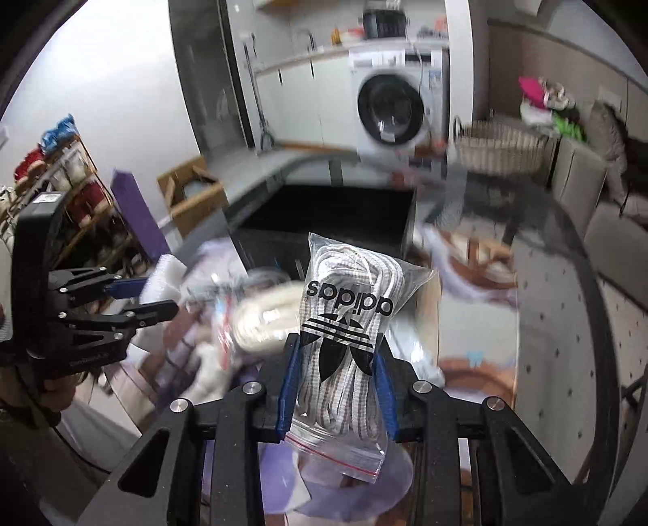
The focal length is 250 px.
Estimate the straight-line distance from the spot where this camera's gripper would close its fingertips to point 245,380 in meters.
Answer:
0.113

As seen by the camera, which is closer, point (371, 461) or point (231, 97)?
point (371, 461)

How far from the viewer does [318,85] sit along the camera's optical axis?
139.2cm

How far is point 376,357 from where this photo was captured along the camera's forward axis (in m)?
0.103

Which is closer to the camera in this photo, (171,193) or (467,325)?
(467,325)

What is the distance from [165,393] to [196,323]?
0.293 ft

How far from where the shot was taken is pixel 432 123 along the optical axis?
1.043m

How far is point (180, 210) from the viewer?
1.016 m

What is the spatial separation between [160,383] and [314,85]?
6.475ft

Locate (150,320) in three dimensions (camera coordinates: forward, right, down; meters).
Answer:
(0.149, -0.142, 0.030)

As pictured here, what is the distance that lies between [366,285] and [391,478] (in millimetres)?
137

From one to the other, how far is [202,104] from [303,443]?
2.520 meters

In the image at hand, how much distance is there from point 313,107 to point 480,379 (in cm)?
201.3

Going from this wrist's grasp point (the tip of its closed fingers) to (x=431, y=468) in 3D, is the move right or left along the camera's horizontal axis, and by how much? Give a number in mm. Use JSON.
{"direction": "right", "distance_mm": 22}

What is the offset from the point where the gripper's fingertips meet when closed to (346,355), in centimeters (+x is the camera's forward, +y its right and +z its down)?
(-1.9, 0.4, -0.2)

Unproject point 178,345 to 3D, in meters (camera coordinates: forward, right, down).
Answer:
(0.226, -0.173, 0.071)

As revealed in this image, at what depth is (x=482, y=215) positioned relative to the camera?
1032 mm

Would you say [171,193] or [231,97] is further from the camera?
[231,97]

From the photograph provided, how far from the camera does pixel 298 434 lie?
4.18 inches

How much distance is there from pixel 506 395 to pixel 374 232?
0.775 ft

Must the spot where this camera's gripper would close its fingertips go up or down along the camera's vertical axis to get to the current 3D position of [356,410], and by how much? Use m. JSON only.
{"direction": "down", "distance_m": 0.024}

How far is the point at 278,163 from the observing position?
1.841 metres

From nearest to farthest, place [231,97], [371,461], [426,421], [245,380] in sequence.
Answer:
[426,421], [371,461], [245,380], [231,97]

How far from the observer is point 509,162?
76.7 cm

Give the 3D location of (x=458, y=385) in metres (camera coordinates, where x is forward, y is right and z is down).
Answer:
(0.170, 0.098, 0.085)

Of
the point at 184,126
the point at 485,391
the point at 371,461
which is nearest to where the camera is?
the point at 371,461

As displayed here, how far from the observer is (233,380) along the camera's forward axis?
19.0 centimetres
